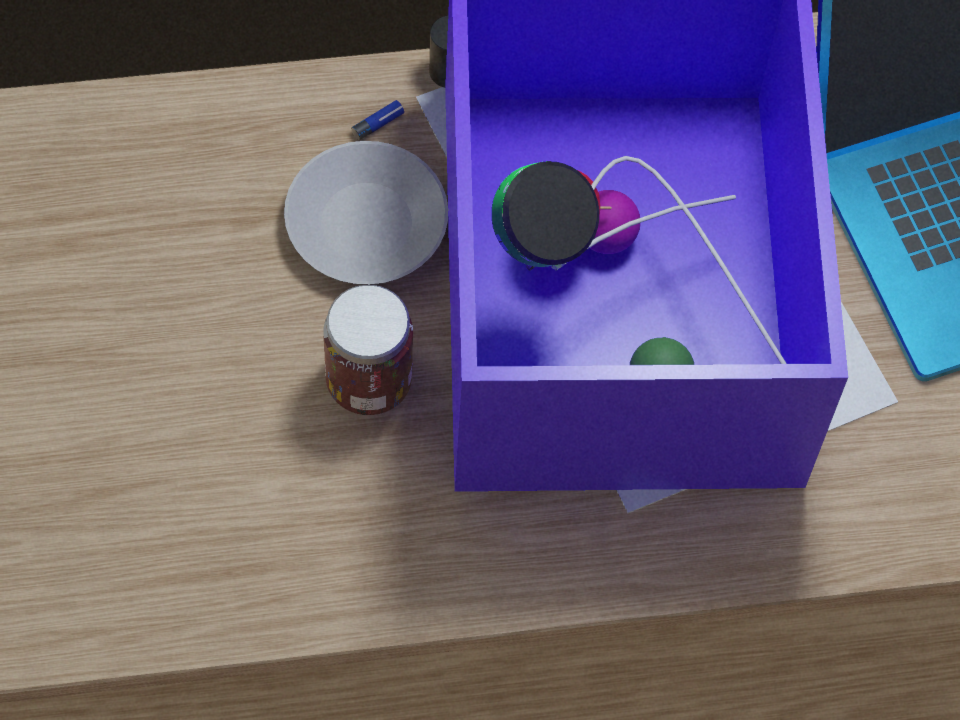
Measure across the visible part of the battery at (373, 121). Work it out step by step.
Physical size ≈ 5.2 cm
Edge pixels: (353, 134), (401, 105)
Size in pixels = sqrt((401 - 353)^2 + (134 - 105)^2) = 56 px
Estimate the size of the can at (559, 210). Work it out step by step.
Physical size ≈ 8.9 cm
Edge pixels: (493, 227), (597, 201)
Size in pixels = sqrt((597 - 493)^2 + (227 - 201)^2) = 107 px
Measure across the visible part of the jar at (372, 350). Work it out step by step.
Physical size ≈ 7.3 cm
Edge pixels: (324, 350), (412, 350)
Size in pixels = 412 - 324 = 88 px
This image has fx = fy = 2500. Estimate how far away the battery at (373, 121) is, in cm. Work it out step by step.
Distance from the camera = focal length * physical size / size in pixels = 2500 * 5.2 / 56 = 232.1 cm
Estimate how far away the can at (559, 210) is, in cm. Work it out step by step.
Distance from the camera = focal length * physical size / size in pixels = 2500 * 8.9 / 107 = 207.9 cm
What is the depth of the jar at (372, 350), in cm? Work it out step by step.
Distance from the camera = focal length * physical size / size in pixels = 2500 * 7.3 / 88 = 207.4 cm
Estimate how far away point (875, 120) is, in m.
2.255
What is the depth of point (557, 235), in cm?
203.9
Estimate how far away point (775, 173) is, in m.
2.211
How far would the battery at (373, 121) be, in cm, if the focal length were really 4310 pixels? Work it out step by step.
Distance from the camera = focal length * physical size / size in pixels = 4310 * 5.2 / 56 = 400.2 cm
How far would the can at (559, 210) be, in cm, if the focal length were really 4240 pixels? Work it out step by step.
Distance from the camera = focal length * physical size / size in pixels = 4240 * 8.9 / 107 = 352.7 cm
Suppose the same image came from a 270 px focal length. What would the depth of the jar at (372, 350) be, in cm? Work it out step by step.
Distance from the camera = focal length * physical size / size in pixels = 270 * 7.3 / 88 = 22.4 cm
